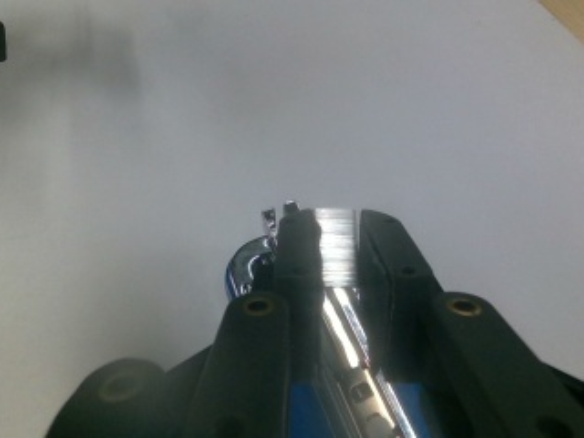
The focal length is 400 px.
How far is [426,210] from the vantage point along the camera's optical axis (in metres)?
0.202

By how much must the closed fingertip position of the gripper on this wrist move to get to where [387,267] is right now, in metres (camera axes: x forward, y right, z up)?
(-0.036, 0.007, -0.003)

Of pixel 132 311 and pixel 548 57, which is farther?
pixel 548 57

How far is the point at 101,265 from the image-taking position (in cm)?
19.0

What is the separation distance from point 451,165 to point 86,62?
25.5 cm

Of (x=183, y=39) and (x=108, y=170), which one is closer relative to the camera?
(x=108, y=170)

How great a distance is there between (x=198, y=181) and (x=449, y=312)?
0.572 ft

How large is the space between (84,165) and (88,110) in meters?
0.048

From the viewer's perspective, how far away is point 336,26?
0.297 m

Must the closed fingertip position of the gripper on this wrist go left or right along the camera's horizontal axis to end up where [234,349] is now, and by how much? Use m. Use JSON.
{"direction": "left", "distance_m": 0.020}

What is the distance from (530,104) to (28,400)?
30.3cm

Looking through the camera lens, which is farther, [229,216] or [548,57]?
[548,57]

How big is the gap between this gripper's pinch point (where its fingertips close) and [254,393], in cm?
6.5

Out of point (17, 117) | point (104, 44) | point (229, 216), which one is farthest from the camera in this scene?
point (104, 44)

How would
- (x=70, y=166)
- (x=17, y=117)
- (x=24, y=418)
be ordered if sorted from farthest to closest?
1. (x=17, y=117)
2. (x=70, y=166)
3. (x=24, y=418)

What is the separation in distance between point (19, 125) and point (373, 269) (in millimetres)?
257

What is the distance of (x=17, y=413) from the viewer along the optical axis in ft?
0.509

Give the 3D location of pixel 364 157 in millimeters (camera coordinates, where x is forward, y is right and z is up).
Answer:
(223, 41, 34)

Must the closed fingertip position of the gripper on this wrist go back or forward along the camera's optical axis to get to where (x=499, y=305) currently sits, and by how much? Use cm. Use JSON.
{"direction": "forward", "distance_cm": 6.0}

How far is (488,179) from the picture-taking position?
0.212m

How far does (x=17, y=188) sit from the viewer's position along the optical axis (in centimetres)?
21.8

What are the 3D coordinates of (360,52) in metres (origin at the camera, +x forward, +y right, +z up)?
(0.279, 0.049, 0.118)

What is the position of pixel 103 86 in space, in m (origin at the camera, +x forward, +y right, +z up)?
(0.266, -0.126, 0.088)

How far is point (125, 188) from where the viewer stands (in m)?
0.216

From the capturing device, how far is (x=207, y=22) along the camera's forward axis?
0.306 m

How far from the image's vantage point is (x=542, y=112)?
0.784 feet

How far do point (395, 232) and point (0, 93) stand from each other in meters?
0.291
